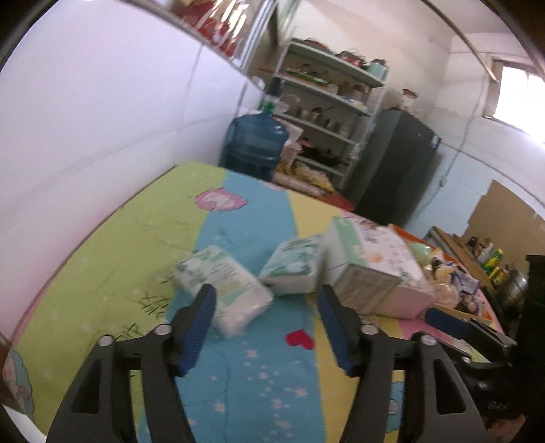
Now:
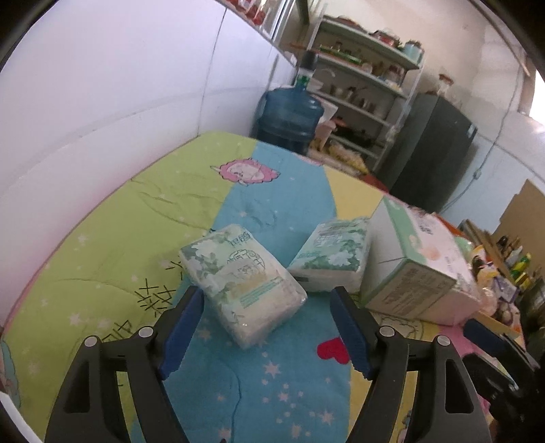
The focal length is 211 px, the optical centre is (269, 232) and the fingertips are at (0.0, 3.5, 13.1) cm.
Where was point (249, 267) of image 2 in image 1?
[227, 276]
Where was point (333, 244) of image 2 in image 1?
[291, 256]
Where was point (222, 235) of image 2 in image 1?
[205, 254]
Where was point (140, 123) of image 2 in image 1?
[126, 158]
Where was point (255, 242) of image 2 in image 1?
[230, 258]
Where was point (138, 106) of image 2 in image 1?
[122, 143]
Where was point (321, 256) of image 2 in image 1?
[282, 266]
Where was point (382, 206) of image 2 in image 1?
[333, 224]
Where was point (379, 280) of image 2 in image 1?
[331, 282]
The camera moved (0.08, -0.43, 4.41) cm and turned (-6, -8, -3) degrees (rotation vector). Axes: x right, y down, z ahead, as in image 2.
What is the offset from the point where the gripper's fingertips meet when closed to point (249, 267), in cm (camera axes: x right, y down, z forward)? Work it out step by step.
In image 1: (227, 276)
Lens distortion: too large to triangulate
Depth ≈ 12.9 cm
Right of the camera = (x - centre x) · depth / focal length = (249 - 269) · 12.9 / 211 = -1.2 cm
Down from the camera = (y - centre y) · depth / focal length = (267 - 232) · 12.9 / 211 = 2.1 cm
From the fingertips = (right, down, depth) - fingertips = (-1.2, 2.1, 12.9) - (0.0, 3.5, 13.1) = (-1.2, -1.4, -0.2) cm
Between the fingers? maybe
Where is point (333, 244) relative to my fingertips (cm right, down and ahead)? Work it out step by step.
In image 1: (291, 256)
Lens distortion: too large to triangulate
Depth ≈ 15.1 cm
Right of the camera ≈ 4.8 cm
Down from the camera ≈ 0.8 cm
From the fingertips = (right, down, depth) - fingertips = (4.8, 0.8, 15.1) - (0.0, 3.5, 13.1) = (4.8, -2.7, 2.0) cm
Between the fingers? no
